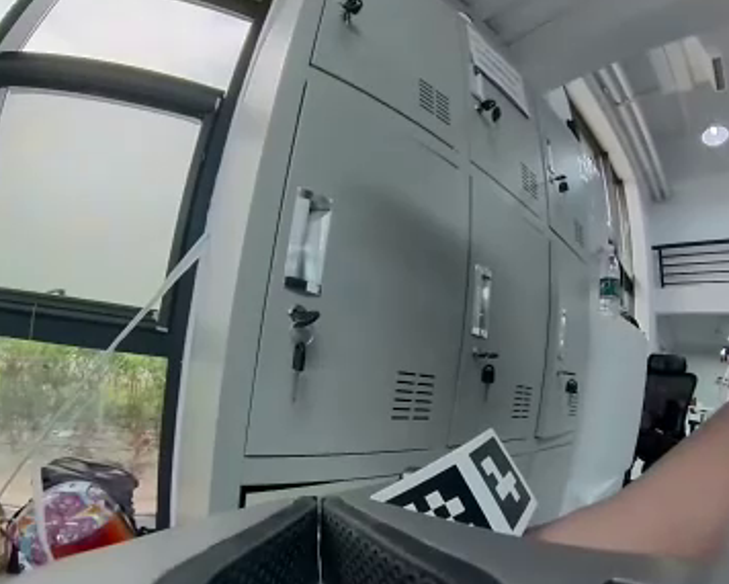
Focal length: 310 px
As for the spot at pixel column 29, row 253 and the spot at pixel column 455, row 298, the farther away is the spot at pixel column 29, row 253.
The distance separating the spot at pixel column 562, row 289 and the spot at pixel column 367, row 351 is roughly 56.4 centimetres.
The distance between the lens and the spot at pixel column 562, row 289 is 67.1 centimetres.
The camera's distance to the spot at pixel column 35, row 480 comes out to 40.3 centimetres.
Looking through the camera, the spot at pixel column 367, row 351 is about 33.6 centimetres away.
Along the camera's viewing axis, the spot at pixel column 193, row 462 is 30.5 centimetres out.
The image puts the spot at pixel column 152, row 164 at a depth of 86.9 centimetres.
